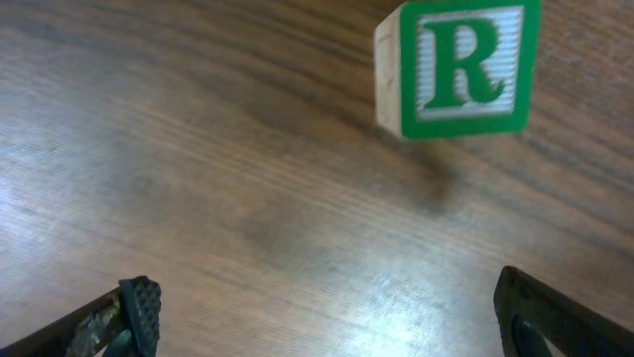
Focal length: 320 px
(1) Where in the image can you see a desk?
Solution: <198, 149>
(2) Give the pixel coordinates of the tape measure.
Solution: No tape measure in this image
